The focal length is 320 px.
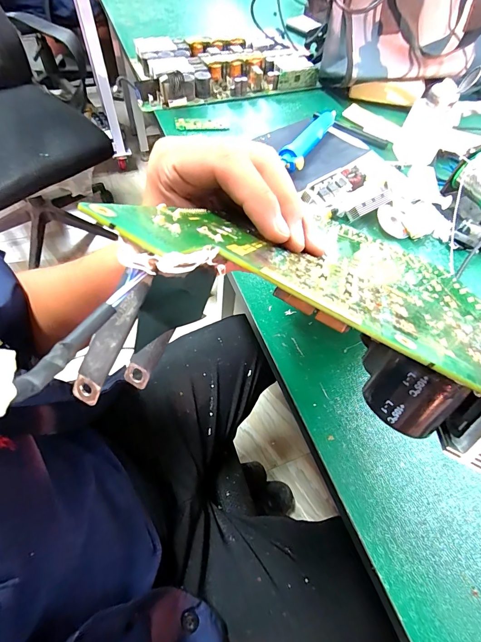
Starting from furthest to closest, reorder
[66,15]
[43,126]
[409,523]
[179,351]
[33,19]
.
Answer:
[66,15] > [43,126] > [33,19] > [179,351] > [409,523]

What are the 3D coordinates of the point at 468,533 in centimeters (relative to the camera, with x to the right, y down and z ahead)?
(18.3, 17.0, 25.8)

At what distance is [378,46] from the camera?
59.6 cm

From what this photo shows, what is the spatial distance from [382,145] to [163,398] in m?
0.567

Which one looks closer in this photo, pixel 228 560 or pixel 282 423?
pixel 228 560

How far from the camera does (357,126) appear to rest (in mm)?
597

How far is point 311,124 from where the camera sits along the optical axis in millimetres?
505

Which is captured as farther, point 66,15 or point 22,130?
point 66,15

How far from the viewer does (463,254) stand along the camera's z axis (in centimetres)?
43.1

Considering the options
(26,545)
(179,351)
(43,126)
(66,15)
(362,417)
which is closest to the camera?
(26,545)

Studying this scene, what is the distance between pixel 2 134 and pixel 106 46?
4.079 ft

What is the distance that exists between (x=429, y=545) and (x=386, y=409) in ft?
0.695

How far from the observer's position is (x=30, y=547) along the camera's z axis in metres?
0.207

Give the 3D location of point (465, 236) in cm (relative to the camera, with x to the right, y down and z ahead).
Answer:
(29.5, -11.0, 42.3)

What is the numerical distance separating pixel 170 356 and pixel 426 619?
0.429 metres

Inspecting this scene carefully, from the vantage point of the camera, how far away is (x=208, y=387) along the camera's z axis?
53.2 cm

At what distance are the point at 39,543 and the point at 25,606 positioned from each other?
0.038m

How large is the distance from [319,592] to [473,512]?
0.797ft

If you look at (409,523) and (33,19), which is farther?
(33,19)

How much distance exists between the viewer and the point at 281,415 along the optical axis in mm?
1086

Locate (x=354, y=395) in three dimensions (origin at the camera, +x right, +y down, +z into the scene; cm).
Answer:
(11.1, 7.2, 31.4)

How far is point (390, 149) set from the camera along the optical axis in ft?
1.838

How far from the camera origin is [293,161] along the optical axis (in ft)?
1.476
